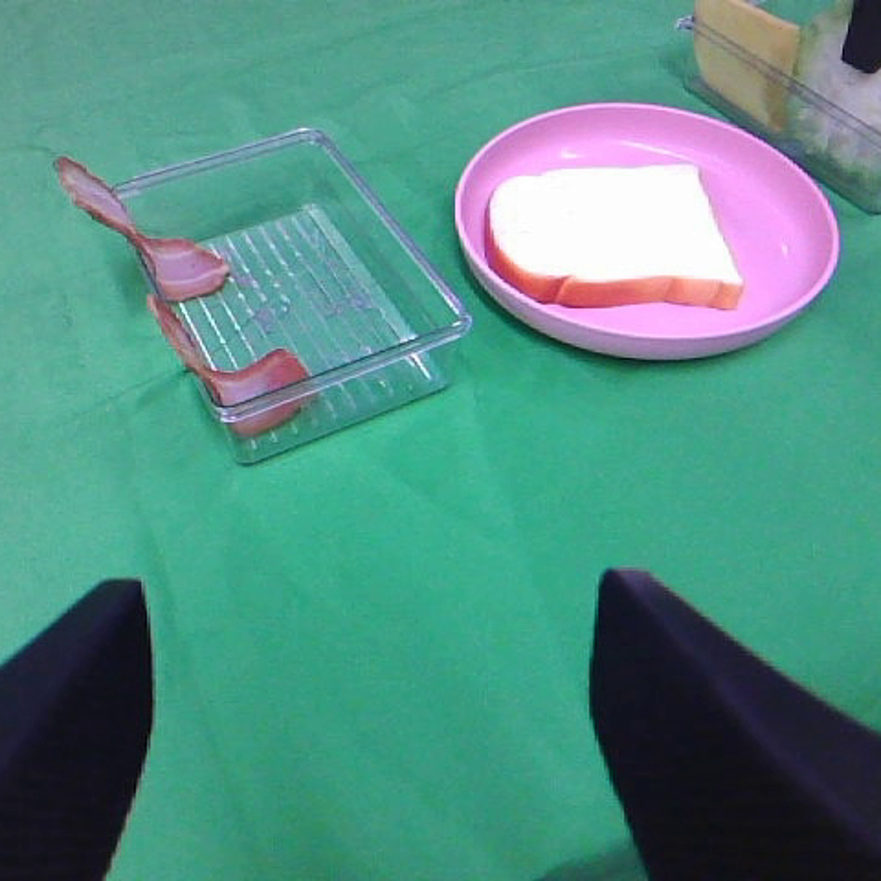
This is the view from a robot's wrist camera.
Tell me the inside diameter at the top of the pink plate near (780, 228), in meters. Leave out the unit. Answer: 0.199
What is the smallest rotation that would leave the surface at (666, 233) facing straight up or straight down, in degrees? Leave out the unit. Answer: 3
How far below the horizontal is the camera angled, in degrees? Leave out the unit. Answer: 52
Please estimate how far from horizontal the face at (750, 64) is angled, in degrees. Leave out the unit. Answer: 78
